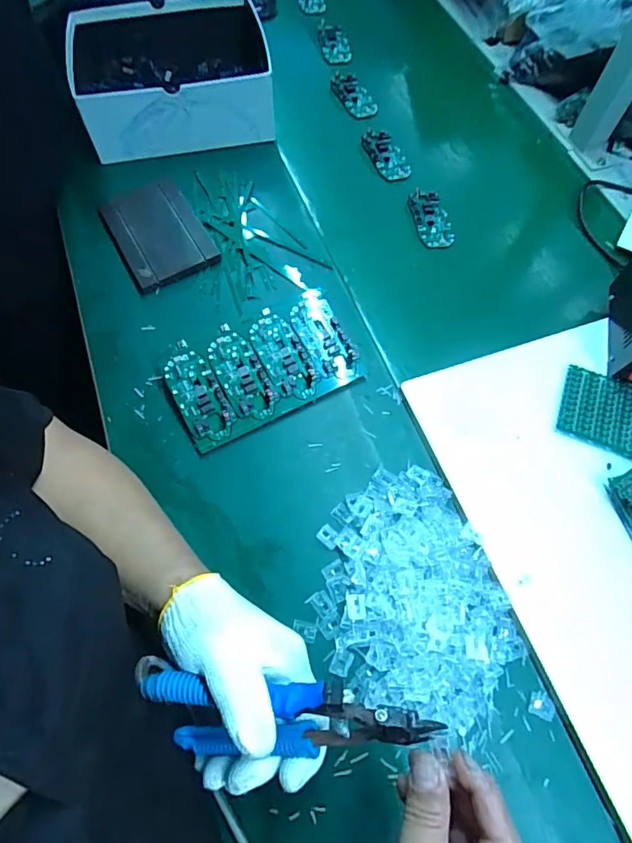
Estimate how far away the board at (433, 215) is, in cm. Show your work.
Edge pixels: (418, 187), (439, 249)
Real span ~ 8.4 cm
Apparent span = sqrt((439 - 418)**2 + (249 - 187)**2) = 65 px
Focal length ~ 500 px
Distance = focal length * real span / apparent span = 500 * 8.4 / 65 = 64.6 cm
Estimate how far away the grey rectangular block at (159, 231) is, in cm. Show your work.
Edge pixels: (135, 188), (182, 278)
Real span ~ 11.7 cm
Apparent span = sqrt((182 - 135)**2 + (278 - 188)**2) = 102 px
Distance = focal length * real span / apparent span = 500 * 11.7 / 102 = 57.4 cm
